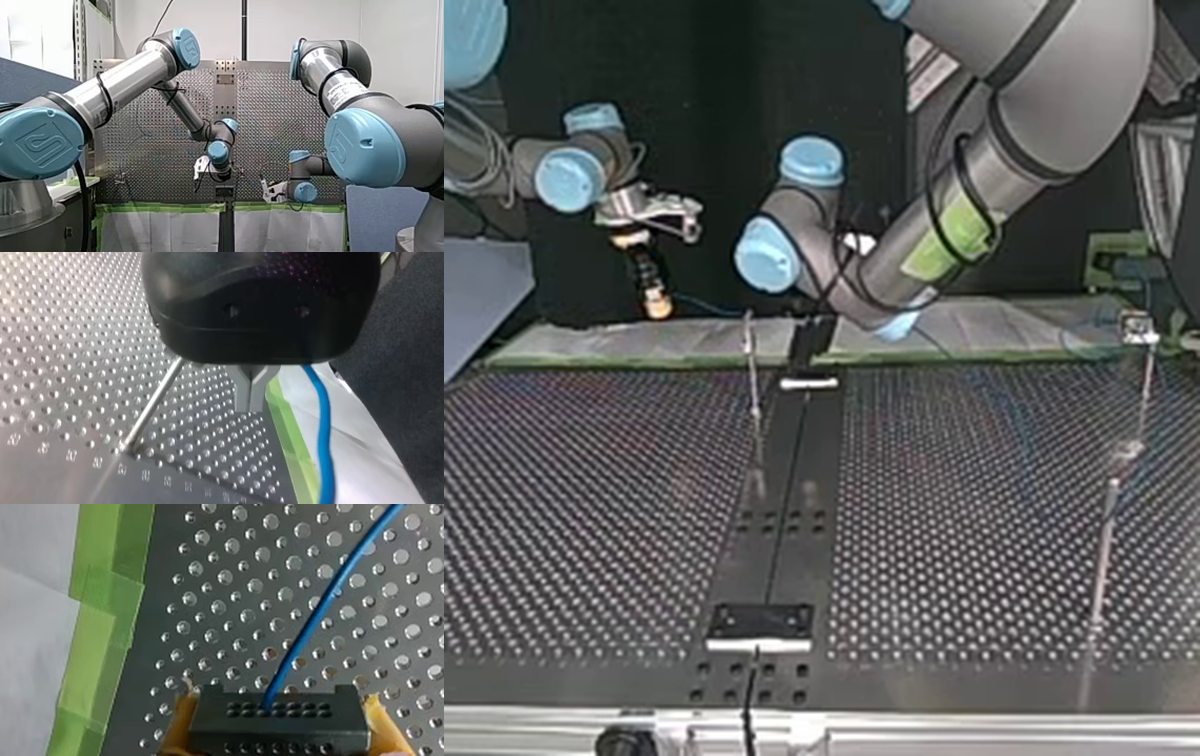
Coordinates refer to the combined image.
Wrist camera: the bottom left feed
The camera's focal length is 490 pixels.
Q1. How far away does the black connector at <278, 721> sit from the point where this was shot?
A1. The depth is 4.5 in.

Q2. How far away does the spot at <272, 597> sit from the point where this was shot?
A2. The depth is 12.0 in.

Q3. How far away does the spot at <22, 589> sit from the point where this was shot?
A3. The depth is 14.1 in.

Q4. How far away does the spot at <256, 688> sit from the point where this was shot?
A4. The depth is 12.6 in.

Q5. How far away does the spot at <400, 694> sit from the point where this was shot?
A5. The depth is 11.5 in.

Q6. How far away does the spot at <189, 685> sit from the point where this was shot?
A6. The depth is 13.1 in.

